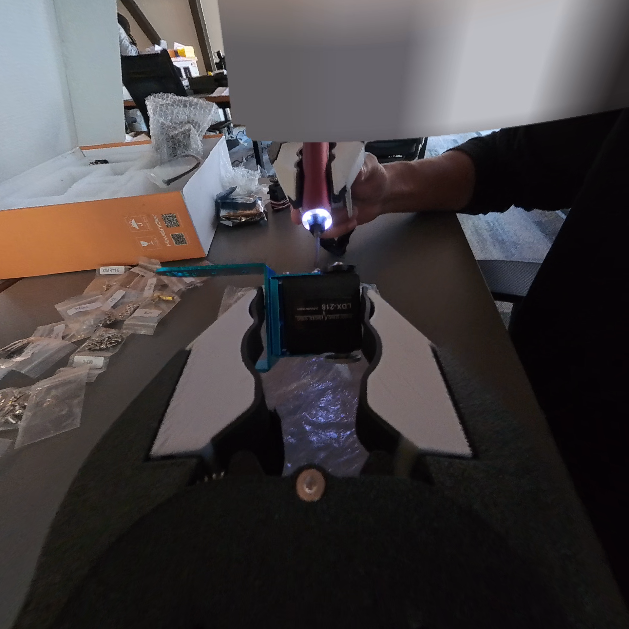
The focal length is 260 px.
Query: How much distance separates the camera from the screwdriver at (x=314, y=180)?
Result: 174 millimeters
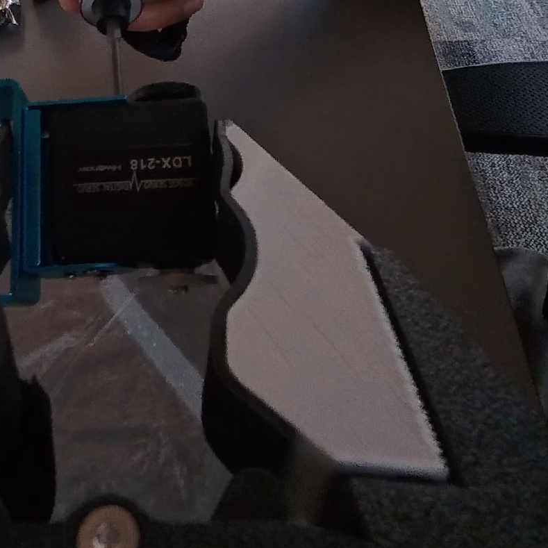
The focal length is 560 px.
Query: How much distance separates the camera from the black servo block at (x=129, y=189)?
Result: 129 millimeters
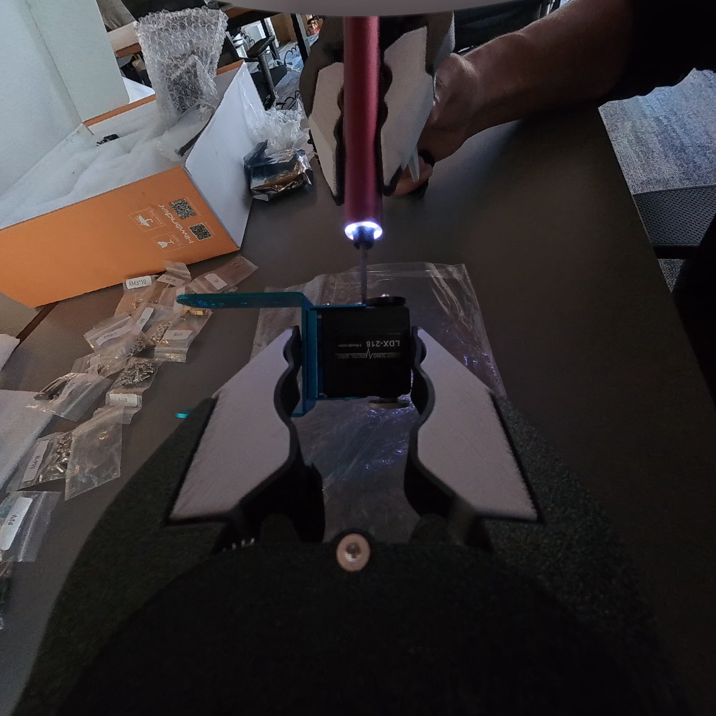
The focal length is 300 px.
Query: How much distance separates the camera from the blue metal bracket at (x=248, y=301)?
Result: 142 millimeters
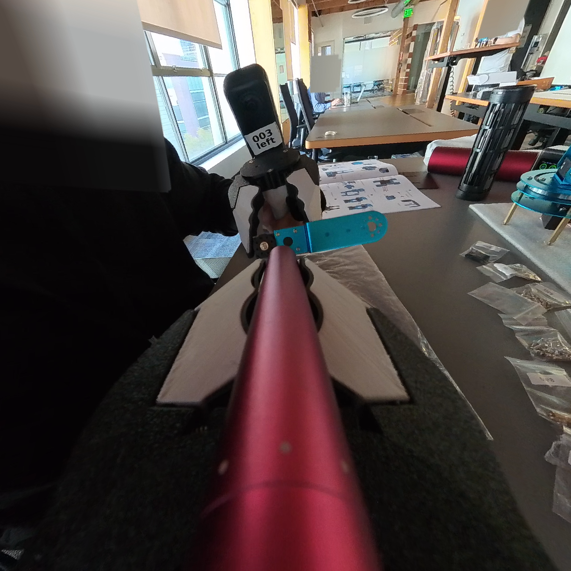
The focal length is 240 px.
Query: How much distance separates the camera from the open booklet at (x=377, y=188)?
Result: 580 millimeters
